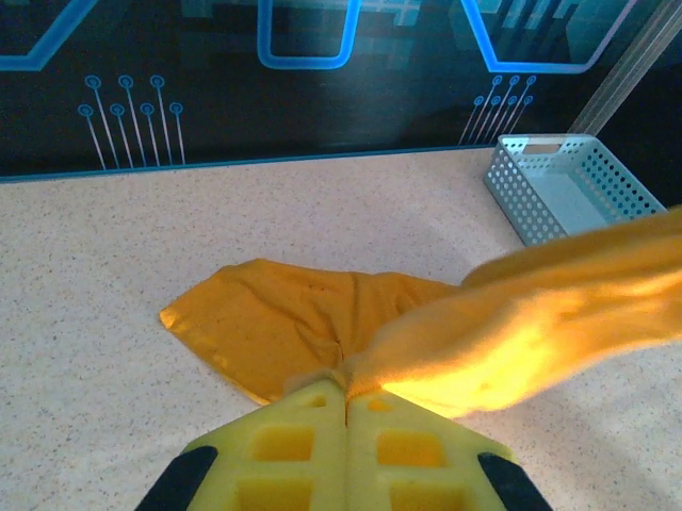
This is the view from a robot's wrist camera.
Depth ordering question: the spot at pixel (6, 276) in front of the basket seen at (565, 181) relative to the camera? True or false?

True

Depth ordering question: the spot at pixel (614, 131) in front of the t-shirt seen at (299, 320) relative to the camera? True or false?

False

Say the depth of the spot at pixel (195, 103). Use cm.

56.9 centimeters

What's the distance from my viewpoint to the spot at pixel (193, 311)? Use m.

0.473 meters

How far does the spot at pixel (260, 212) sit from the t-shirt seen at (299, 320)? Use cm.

18.2 centimeters

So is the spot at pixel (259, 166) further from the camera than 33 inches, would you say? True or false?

False

